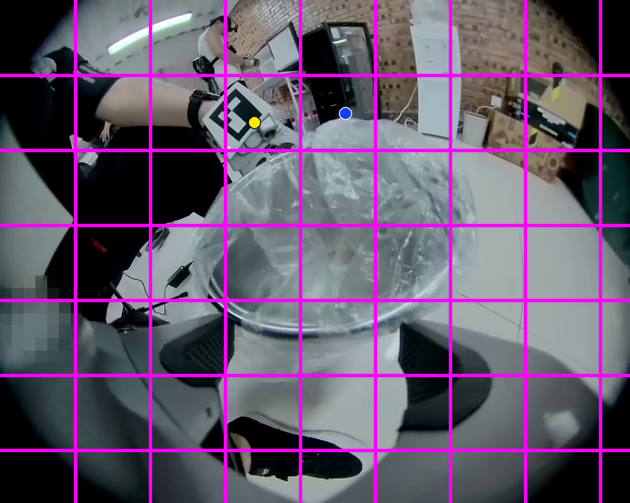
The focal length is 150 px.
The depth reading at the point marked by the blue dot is 45.2 inches.
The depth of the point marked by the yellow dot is 6.3 inches.
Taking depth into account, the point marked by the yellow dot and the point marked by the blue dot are 61.1 inches apart.
